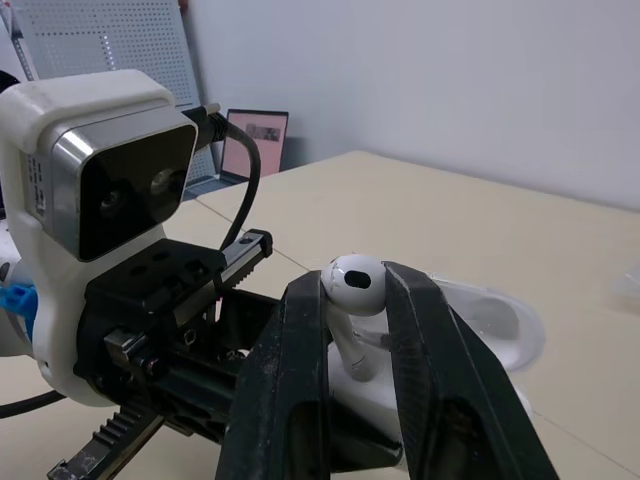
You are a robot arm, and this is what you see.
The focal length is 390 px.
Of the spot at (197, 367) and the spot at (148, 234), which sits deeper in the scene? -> the spot at (148, 234)
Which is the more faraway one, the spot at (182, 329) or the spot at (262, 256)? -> the spot at (262, 256)
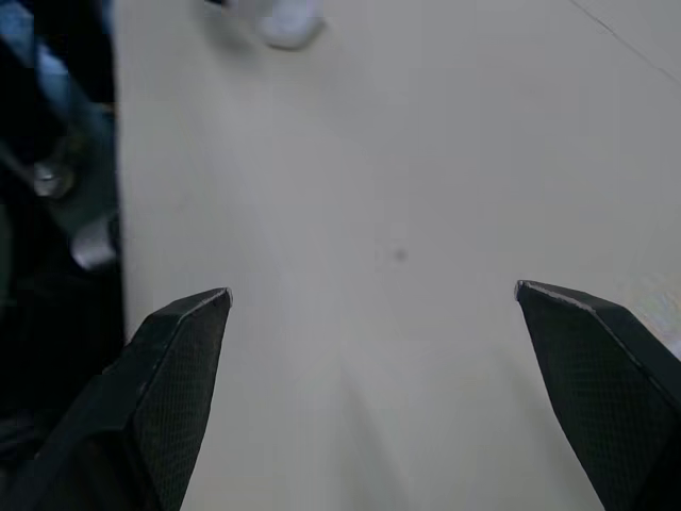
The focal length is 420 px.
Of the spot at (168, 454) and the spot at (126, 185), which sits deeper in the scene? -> the spot at (126, 185)
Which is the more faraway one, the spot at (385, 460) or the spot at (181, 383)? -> the spot at (385, 460)
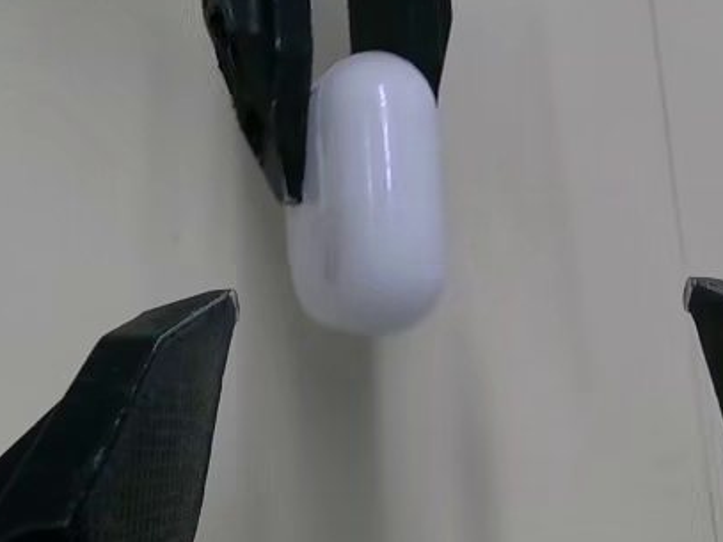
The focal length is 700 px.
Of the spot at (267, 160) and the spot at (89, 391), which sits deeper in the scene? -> the spot at (267, 160)
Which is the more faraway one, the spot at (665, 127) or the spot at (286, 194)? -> the spot at (665, 127)
